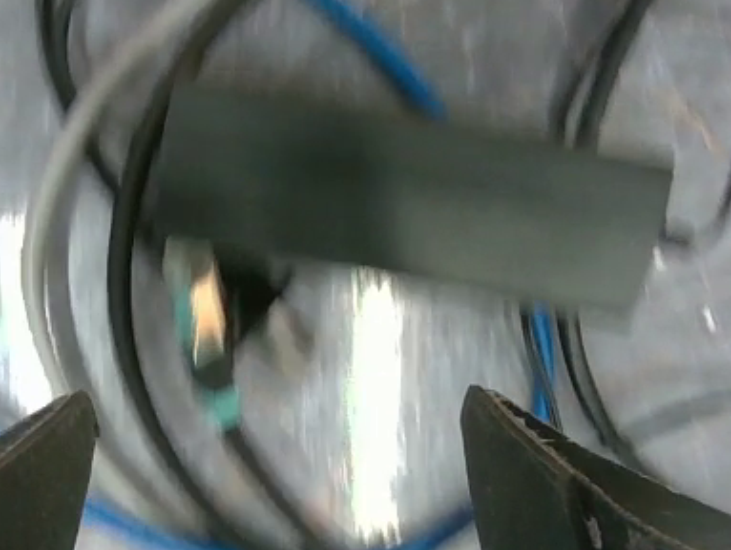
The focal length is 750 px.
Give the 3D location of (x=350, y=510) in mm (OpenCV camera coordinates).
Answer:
(-5, 73, 230)

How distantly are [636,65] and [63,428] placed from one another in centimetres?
18.6

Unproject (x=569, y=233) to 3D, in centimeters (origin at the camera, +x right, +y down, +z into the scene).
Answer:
(4.1, -0.8, 15.6)

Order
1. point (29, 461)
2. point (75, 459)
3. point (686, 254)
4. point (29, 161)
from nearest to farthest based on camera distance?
point (29, 461) → point (75, 459) → point (29, 161) → point (686, 254)

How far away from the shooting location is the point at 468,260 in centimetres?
15.4

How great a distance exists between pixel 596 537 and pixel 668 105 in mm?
174

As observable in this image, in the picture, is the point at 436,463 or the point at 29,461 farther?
the point at 436,463

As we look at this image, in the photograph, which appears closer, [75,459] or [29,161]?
[75,459]

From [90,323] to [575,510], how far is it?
151 millimetres

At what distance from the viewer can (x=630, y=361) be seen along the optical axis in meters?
0.242

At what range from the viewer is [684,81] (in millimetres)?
230

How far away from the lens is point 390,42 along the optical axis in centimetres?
20.9

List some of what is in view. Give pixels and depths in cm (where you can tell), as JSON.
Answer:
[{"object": "black power brick", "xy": [409, 205], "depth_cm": 15.0}, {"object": "thin blue cable", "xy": [367, 35]}]

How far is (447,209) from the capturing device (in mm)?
151

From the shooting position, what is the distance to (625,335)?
24.0cm

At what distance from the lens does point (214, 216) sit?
146 mm

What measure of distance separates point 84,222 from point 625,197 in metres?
0.135

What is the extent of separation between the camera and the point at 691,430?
0.251m
